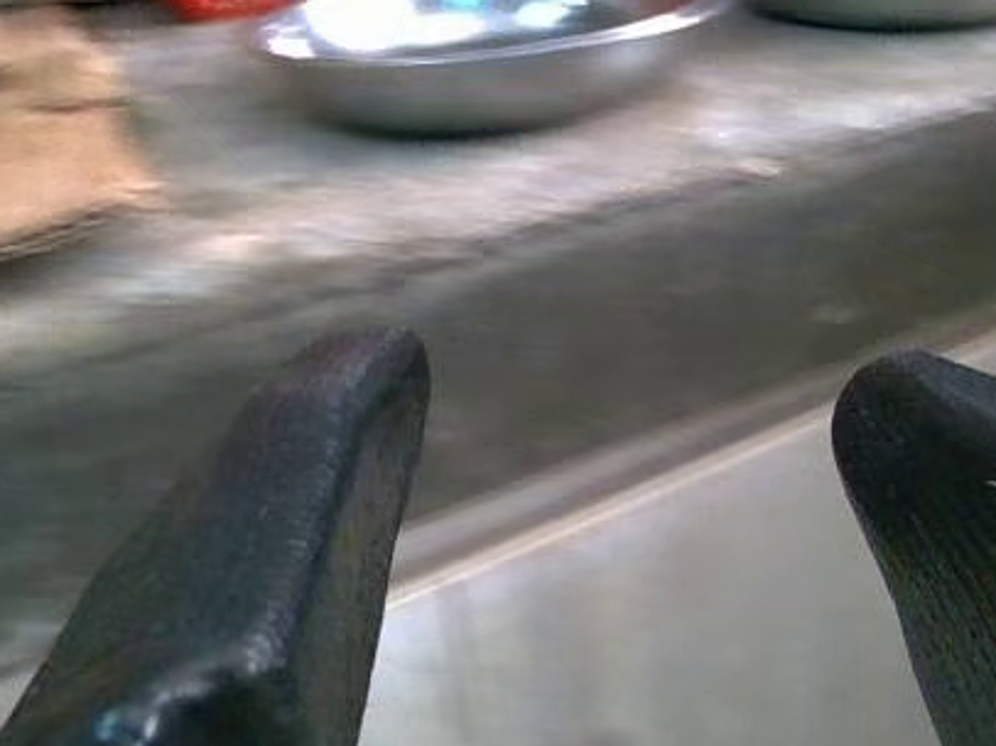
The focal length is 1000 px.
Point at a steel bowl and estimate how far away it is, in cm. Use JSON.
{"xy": [423, 40], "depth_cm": 39.3}
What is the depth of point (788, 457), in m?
0.33
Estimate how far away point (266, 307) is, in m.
0.23
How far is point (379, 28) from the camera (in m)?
0.39
